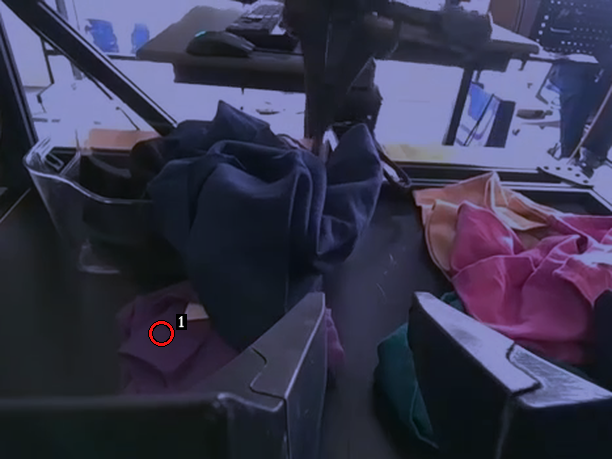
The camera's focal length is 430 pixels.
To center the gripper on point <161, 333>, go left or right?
left
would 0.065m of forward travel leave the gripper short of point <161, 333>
yes
